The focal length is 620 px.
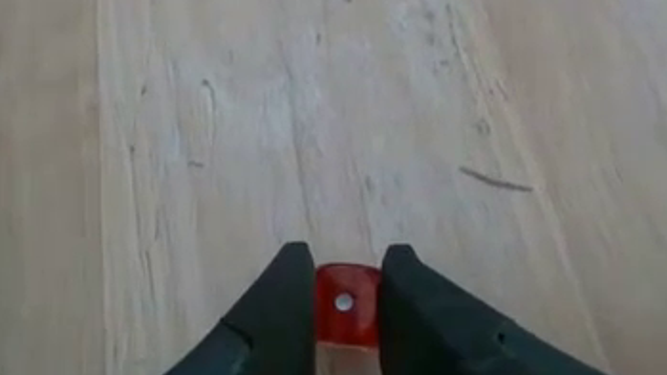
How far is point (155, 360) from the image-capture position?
0.327 feet

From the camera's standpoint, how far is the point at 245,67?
0.367 ft

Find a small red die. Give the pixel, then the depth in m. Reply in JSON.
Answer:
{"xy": [343, 301], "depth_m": 0.096}

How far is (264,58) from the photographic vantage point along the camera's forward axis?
11.2 cm

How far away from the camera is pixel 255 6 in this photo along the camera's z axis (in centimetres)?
11.5

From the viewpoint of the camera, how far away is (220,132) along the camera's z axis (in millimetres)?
109
